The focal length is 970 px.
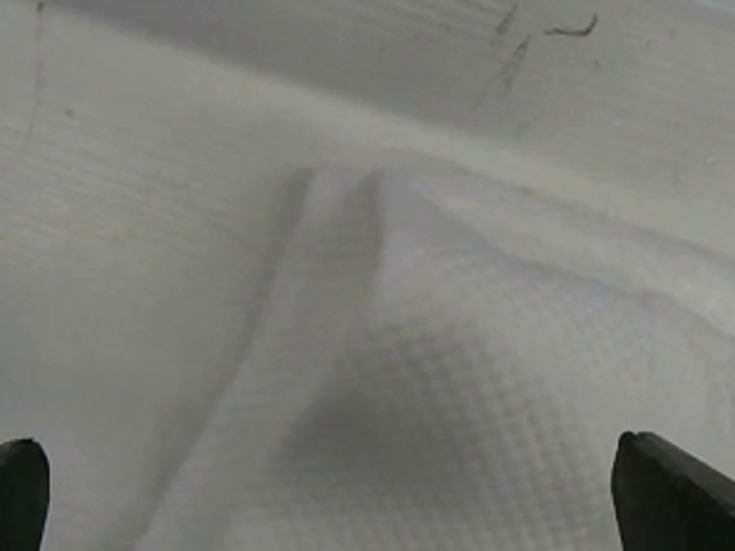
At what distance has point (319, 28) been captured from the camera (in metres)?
0.259

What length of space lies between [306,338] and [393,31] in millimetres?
87

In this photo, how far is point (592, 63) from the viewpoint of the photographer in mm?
271

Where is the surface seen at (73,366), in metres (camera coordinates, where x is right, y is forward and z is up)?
(-0.074, 0.246, -0.023)

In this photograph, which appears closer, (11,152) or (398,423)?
(398,423)

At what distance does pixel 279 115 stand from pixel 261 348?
6.1 centimetres

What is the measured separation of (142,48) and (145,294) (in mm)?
63

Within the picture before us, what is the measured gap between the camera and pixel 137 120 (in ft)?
0.822

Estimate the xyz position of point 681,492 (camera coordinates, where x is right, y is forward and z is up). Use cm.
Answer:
(3.9, 11.8, -2.7)

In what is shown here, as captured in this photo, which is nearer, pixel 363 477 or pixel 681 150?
pixel 363 477

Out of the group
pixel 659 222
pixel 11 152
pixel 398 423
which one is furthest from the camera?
pixel 659 222

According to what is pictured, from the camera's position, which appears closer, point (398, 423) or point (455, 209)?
point (398, 423)

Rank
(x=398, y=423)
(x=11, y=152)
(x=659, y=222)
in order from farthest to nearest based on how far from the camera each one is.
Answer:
(x=659, y=222) → (x=11, y=152) → (x=398, y=423)

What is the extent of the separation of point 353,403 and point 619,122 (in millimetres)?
114

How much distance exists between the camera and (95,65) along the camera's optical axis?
250 mm

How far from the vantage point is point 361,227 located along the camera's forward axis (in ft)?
0.797

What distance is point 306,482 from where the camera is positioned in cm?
23.0

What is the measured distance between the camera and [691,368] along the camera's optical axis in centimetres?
24.5

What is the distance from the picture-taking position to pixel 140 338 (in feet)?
0.815

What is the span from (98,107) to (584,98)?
0.432 feet

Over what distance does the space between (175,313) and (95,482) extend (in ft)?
0.154

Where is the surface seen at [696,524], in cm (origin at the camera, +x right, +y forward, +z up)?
(3.8, 11.2, -2.9)

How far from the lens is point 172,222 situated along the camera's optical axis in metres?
0.251
